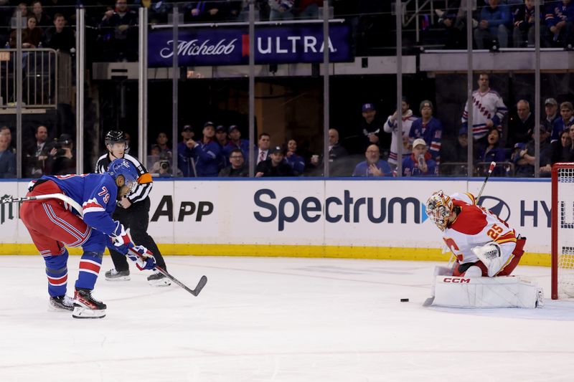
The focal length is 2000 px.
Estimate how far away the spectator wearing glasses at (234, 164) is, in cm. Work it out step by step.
Endpoints: (218, 174), (248, 174)
True span ≈ 30.1 cm
Apparent span = 248 - 218 = 30 px
Depth = focal length × true span / apparent span = 2000 × 30.1 / 30 = 2006.7 cm
